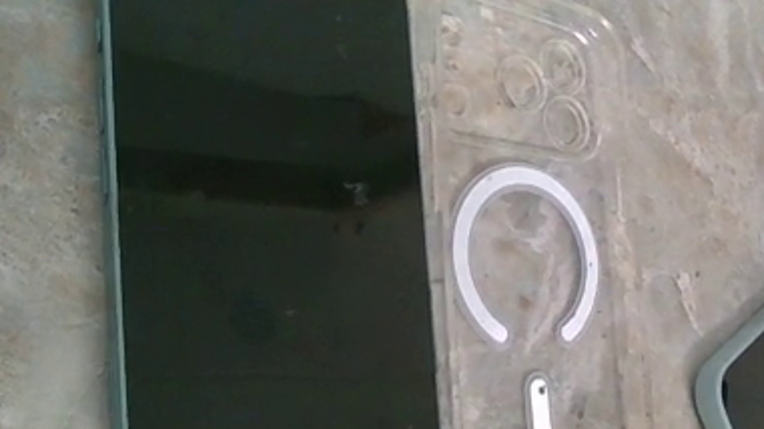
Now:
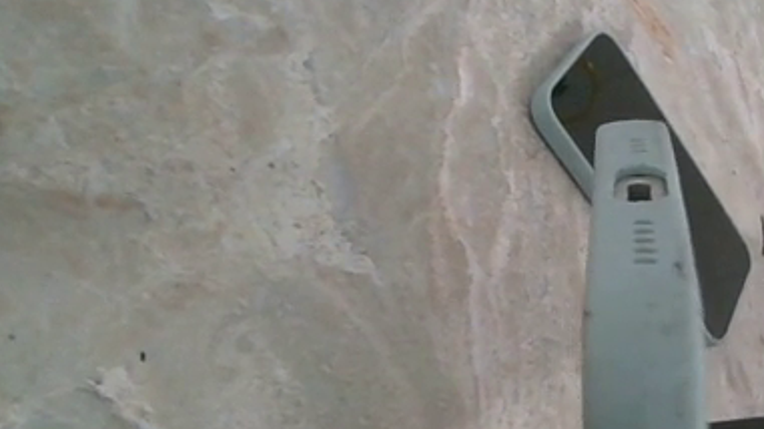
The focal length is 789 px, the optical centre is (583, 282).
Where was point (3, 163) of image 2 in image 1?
[666, 130]
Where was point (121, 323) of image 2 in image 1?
[692, 248]
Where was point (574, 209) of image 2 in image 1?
out of view
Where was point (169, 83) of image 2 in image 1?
[733, 118]
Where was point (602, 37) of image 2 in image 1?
out of view
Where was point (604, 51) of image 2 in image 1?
out of view
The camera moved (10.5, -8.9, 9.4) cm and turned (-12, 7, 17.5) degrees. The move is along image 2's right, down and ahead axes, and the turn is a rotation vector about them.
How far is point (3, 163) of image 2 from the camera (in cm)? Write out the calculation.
Match in image 1: (666, 130)
Lens distortion: too large to triangulate
Estimated depth ≈ 18.3 cm
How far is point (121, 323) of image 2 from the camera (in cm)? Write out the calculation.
Match in image 1: (692, 248)
Lens distortion: small
With the camera's turn undone = (692, 248) rotated by (12, -7, -17.5) degrees = (557, 64)
Shift in x = 557 - 121 = 436 px
Pixels from centre = 557 - 583 = -26 px
Depth = (focal length × move right - pixels from centre × move ahead) / shift = (789 × 10.5 - (-26) × 9.4) / 436 = (8284.5 - (-244.4)) / 436 = 8528.9 / 436 = 19.6 cm
